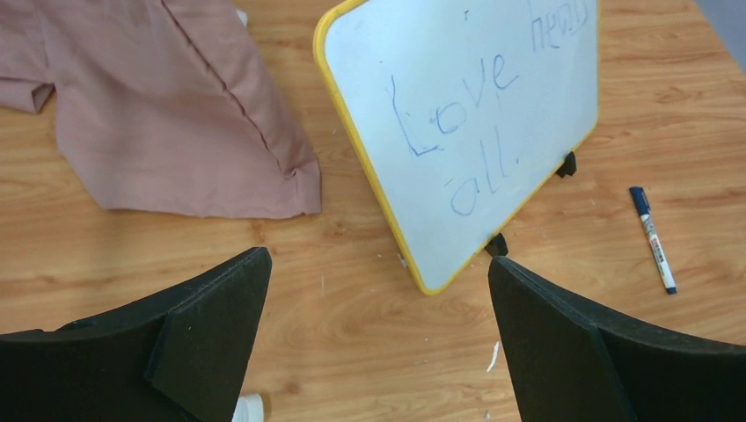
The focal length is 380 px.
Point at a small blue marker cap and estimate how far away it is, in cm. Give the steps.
Pixel: (638, 193)
Endpoints: (635, 186), (645, 214)
Size in pixels = √((645 - 635)² + (214 - 186)²) = 30 px
True size ≈ 3.8 cm
Distance = focal length × true size / size in pixels = 380 × 3.8 / 30 = 48.1 cm
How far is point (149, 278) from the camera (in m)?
0.394
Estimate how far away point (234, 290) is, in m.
0.115
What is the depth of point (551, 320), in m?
0.094
